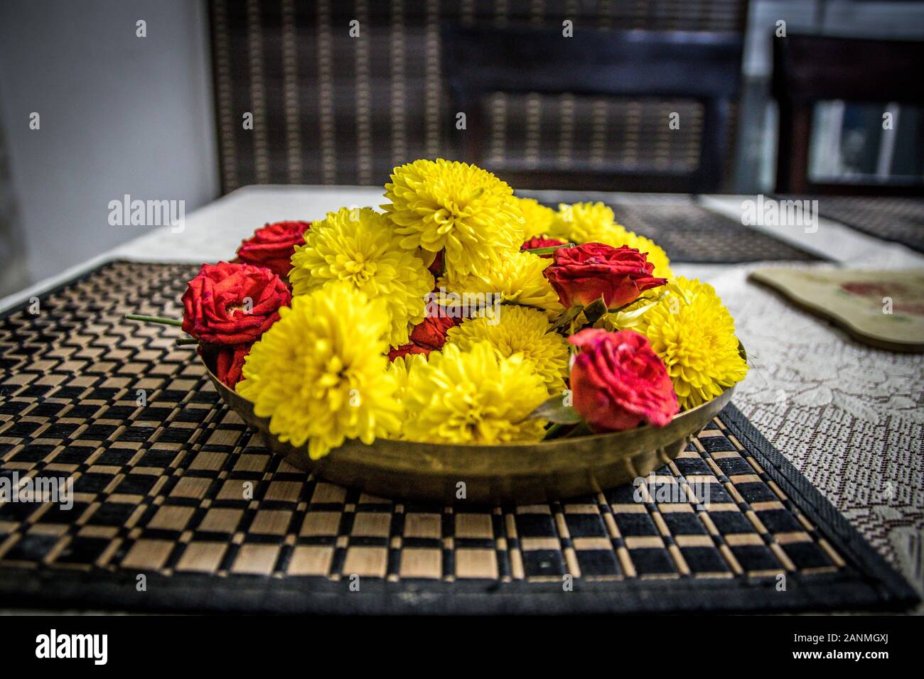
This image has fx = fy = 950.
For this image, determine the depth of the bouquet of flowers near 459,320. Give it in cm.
43.8 cm
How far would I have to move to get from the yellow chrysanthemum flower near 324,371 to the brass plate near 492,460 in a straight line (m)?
0.073 m
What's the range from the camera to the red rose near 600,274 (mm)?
399 mm
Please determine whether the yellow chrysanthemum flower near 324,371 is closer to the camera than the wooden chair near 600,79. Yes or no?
yes
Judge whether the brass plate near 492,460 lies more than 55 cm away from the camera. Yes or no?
no
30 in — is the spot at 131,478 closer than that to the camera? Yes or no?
yes
